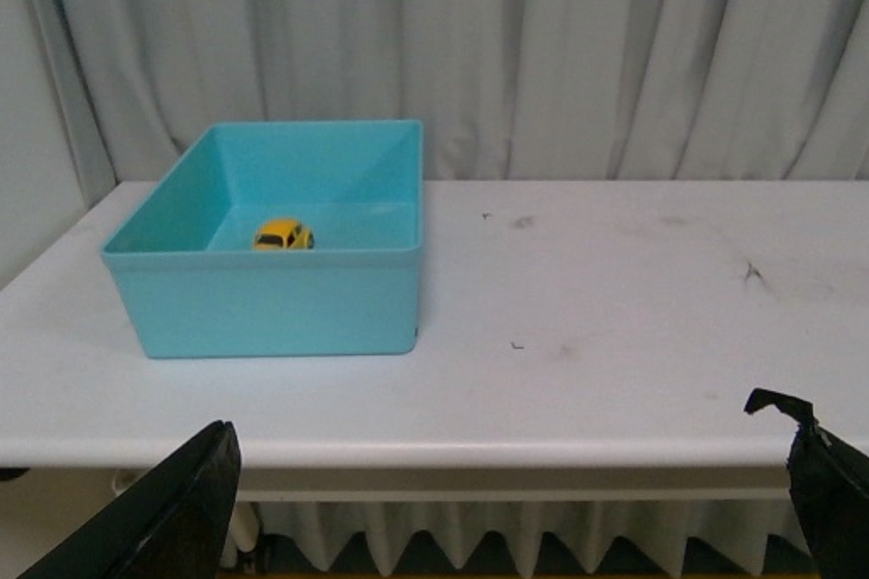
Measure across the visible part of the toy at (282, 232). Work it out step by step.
Physical size ≈ 5.3 cm
Edges: (254, 234), (310, 232)
Size in the image = √((310 - 254)² + (234 - 232)²) = 56 px
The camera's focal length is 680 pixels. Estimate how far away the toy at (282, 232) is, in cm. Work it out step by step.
Distance from the camera = focal length × physical size / size in the image = 680 × 5.3 / 56 = 64.4 cm
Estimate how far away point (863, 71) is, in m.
0.721
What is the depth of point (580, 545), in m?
0.948
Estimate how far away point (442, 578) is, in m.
0.958
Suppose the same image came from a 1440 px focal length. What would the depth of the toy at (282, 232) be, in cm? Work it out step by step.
Distance from the camera = focal length × physical size / size in the image = 1440 × 5.3 / 56 = 136.3 cm
